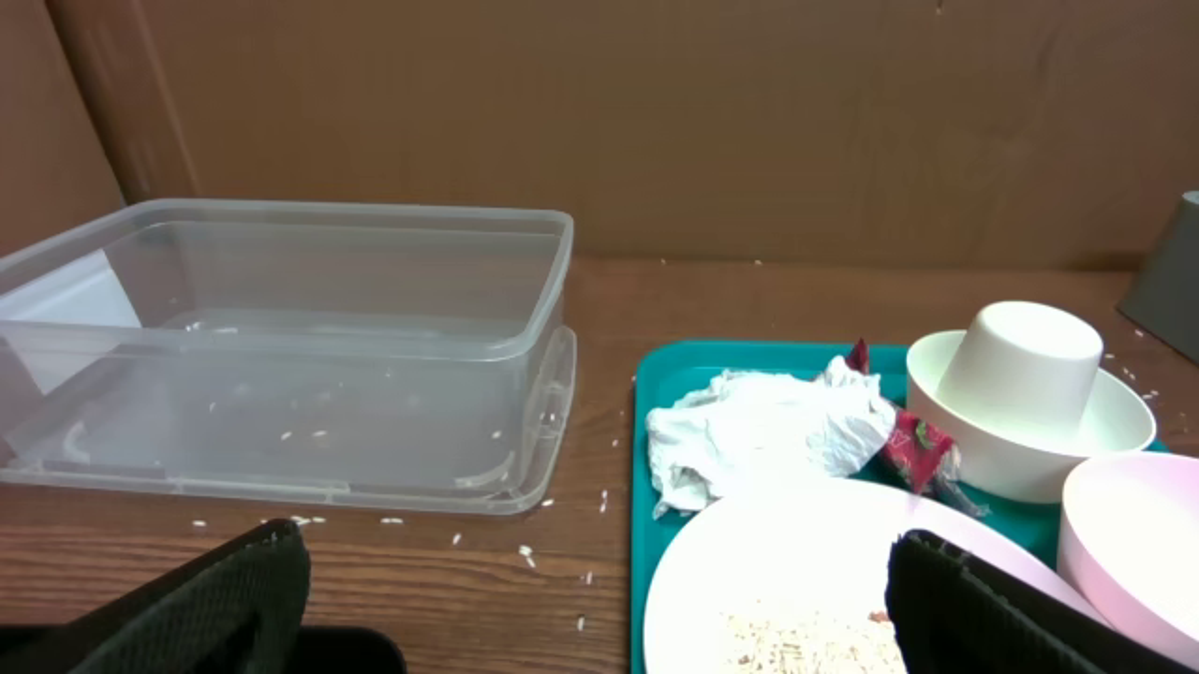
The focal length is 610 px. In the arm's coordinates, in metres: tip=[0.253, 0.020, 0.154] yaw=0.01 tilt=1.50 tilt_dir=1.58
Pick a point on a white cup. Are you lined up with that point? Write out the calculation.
White cup: at (1018, 380)
Where the gripper would land, going straight down: below the picture
Offset right in the picture ≈ 0.215 m
Offset up in the picture ≈ 0.192 m
Picture right, in the arm's axes = (cos(yaw), sin(yaw)) = (cos(0.01), sin(0.01)) = (1.000, 0.010)
Picture up, in the arm's axes = (-sin(yaw), cos(yaw)) = (-0.010, 1.000)
Move = offset right × picture right + offset up × picture up = 0.215 × (1.000, 0.010) + 0.192 × (-0.010, 1.000) = (0.213, 0.194) m
Goal = tip + move = (0.253, 0.020) + (0.213, 0.194) = (0.466, 0.214) m
Distance to move = √(0.213² + 0.194²) = 0.288 m
Lined up (within 0.02 m)? 0.288 ≥ 0.02, so no
